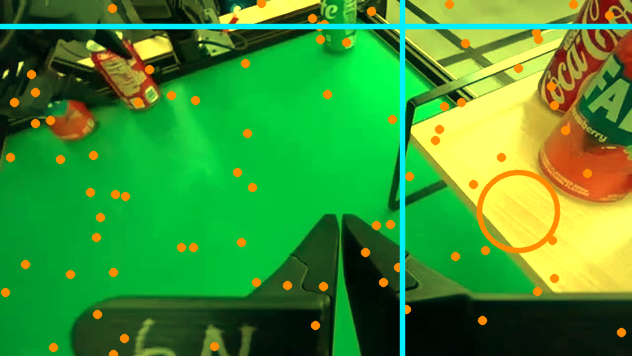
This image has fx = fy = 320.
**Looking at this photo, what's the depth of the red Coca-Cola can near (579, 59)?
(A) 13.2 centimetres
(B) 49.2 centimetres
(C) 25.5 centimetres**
C

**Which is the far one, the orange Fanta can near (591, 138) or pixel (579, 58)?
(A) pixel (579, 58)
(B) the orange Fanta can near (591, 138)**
A

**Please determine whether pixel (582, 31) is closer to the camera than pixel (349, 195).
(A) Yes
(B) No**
A

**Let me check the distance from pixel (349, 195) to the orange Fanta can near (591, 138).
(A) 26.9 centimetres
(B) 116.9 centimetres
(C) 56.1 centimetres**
A

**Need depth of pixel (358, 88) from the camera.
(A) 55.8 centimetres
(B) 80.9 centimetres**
A

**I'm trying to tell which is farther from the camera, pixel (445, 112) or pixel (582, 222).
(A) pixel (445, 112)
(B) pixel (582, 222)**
A

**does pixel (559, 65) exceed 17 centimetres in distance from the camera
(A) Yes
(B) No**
A

